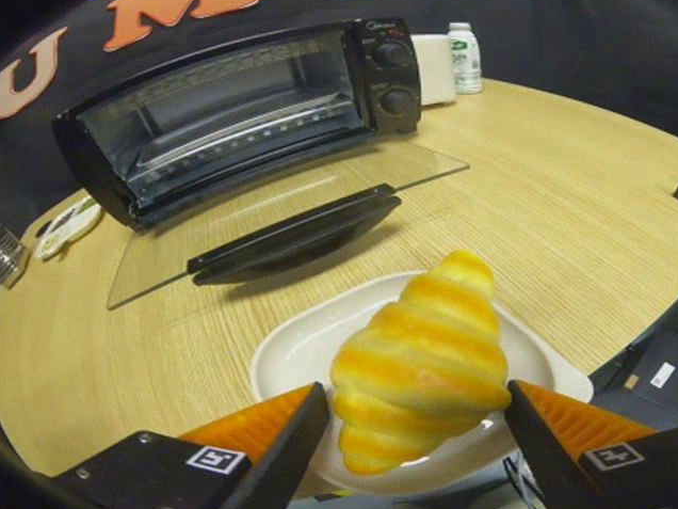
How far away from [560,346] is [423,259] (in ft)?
0.358

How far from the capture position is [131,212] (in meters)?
0.308

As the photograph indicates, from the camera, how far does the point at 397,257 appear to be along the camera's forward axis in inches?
9.23

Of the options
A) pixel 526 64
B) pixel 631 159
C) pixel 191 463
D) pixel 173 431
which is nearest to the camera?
pixel 191 463

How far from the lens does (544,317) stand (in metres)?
0.177

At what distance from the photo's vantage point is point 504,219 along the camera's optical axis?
0.241m

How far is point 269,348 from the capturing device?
192 millimetres

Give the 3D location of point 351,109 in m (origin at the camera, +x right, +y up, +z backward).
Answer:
(0.006, 0.184, -0.357)

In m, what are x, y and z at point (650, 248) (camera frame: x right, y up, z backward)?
(0.240, 0.010, -0.192)

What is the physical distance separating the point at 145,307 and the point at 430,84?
0.493 meters

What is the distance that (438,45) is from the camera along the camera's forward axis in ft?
1.332

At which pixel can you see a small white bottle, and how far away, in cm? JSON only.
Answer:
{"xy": [463, 56], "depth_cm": 48.9}

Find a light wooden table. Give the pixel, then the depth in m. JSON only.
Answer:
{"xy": [579, 193], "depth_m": 0.250}

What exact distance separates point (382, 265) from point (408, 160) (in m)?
0.152

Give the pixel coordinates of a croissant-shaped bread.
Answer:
(419, 366)

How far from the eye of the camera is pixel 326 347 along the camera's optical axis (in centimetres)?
19.3

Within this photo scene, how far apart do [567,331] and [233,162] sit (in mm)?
343

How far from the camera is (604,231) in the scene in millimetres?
214

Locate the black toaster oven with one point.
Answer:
(238, 113)

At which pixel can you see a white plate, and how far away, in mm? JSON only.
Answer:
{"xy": [290, 353], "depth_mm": 194}

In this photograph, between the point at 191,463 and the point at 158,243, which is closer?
the point at 191,463

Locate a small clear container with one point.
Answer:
(2, 253)

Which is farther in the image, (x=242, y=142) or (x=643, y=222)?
(x=242, y=142)
